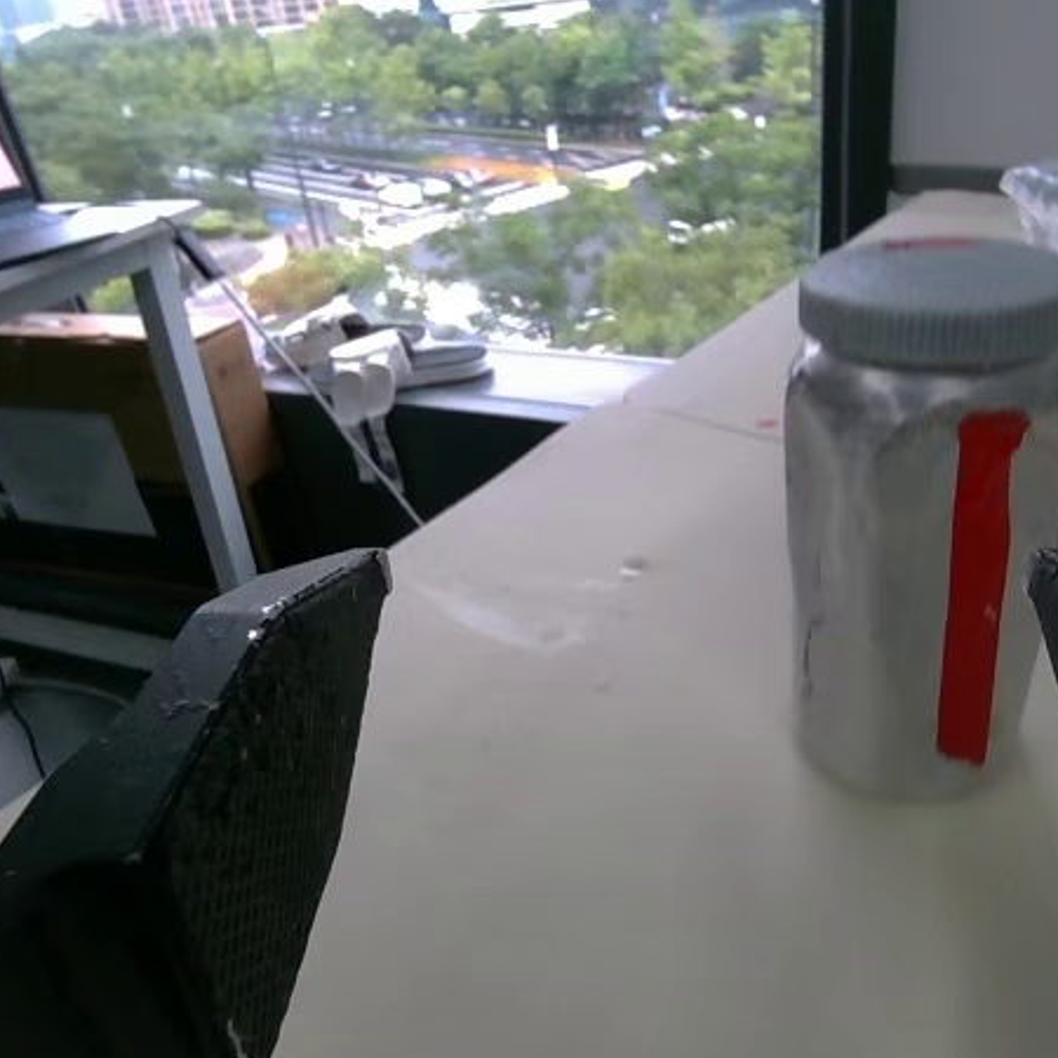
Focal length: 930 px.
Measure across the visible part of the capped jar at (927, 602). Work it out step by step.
Actual size ≈ 10.6 cm
Opposite edges: (921, 800), (939, 241)
Size in pixels = √((939 - 921)² + (800 - 241)²) = 559 px
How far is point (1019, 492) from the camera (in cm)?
15.2
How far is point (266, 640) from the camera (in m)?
0.07
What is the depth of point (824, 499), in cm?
16.6
